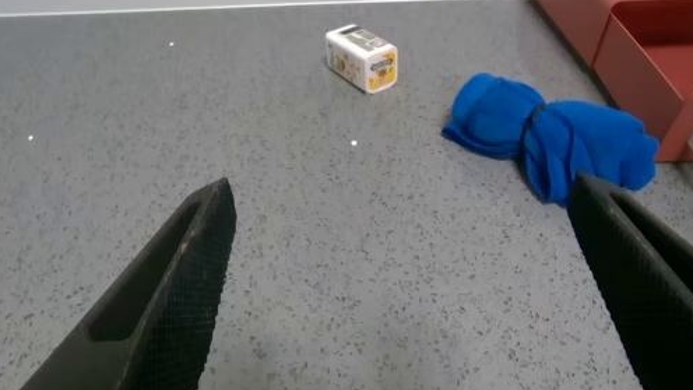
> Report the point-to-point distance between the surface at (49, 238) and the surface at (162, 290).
Around 13.0 inches.
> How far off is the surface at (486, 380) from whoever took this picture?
Around 9.9 inches.
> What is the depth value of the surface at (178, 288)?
Around 3.4 inches.
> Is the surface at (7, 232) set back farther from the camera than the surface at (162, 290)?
Yes.
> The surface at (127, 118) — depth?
Around 18.1 inches.
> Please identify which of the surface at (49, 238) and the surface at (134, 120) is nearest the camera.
The surface at (49, 238).
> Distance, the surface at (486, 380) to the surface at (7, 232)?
Around 14.4 inches.
